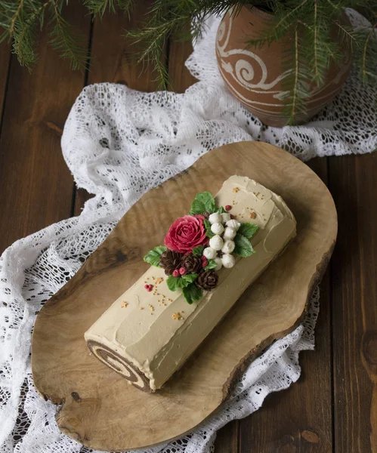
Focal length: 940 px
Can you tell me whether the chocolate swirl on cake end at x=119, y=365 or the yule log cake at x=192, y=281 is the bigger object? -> Of the chocolate swirl on cake end at x=119, y=365 and the yule log cake at x=192, y=281, the bigger one in real life is the yule log cake.
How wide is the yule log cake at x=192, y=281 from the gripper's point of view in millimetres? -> Side to side, the width of the yule log cake at x=192, y=281 is about 104 mm.
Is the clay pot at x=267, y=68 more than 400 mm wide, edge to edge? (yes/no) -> No
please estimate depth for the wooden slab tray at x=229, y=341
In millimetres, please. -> Along the camera's viewing axis, the wooden slab tray at x=229, y=341 is 1059 mm out.
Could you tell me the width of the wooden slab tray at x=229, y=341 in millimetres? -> Side to side, the width of the wooden slab tray at x=229, y=341 is about 216 mm.
